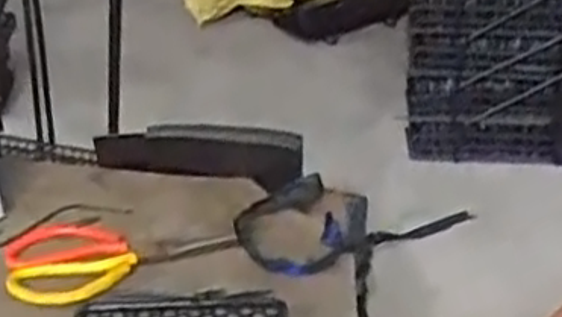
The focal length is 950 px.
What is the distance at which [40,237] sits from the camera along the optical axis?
804 mm

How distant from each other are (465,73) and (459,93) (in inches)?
1.55

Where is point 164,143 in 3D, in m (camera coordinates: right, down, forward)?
(-0.110, -0.014, 0.890)

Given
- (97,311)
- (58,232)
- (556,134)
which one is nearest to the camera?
(97,311)

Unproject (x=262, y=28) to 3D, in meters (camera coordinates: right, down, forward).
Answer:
(-0.047, -0.326, 2.409)

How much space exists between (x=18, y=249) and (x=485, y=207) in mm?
1124

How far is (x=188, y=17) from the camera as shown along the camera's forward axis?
2.33 m

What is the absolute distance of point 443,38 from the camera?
176.3 centimetres

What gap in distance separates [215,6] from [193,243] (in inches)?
62.11

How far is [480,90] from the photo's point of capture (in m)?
1.77

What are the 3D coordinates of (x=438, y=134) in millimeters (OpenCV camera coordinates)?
(302, -45, 1836)

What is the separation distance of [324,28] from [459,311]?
43.09 inches

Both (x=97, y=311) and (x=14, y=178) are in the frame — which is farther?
(x=14, y=178)

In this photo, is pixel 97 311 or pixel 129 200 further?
pixel 129 200

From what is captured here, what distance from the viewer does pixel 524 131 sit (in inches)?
70.62

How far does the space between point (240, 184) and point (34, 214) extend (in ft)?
0.62

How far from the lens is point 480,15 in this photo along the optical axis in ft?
5.63

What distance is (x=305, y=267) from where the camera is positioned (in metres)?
0.77

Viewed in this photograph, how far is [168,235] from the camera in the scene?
2.674ft

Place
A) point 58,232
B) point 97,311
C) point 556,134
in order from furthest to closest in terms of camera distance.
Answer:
point 556,134 > point 58,232 > point 97,311

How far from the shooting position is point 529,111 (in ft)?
5.82

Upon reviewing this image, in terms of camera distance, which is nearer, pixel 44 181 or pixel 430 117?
pixel 44 181

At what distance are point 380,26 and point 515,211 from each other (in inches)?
32.58
